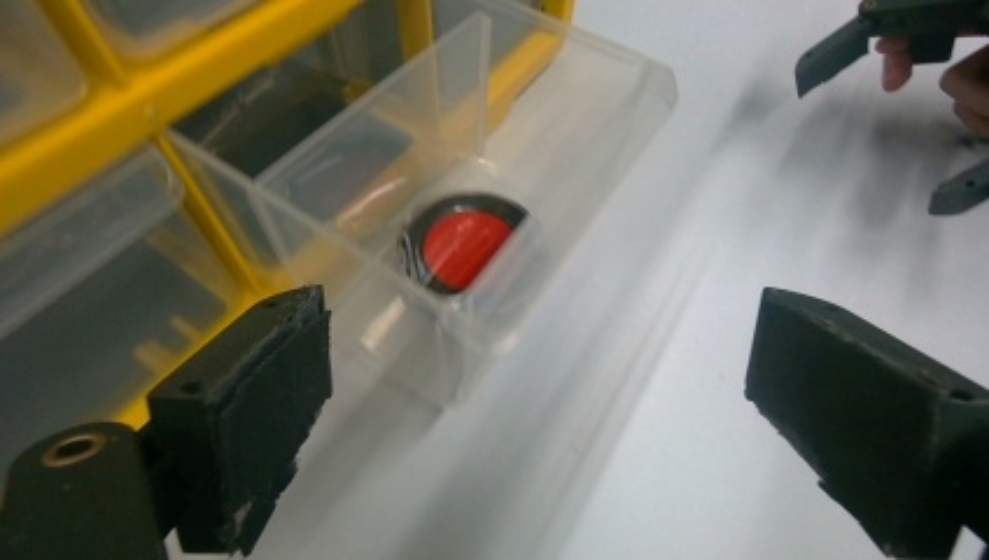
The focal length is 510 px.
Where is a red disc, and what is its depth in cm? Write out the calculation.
Position in the image: (467, 234)
Edge pixels: (436, 273), (484, 213)
Apparent size = sqrt((484 - 436)^2 + (273 - 213)^2) = 77 px
Actual size ≈ 3.4 cm
Distance from the camera = focal length * actual size / apparent size = 510 * 3.4 / 77 = 22.5 cm
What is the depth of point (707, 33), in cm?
37.5
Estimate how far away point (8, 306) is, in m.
0.119
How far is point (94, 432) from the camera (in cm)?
6.0
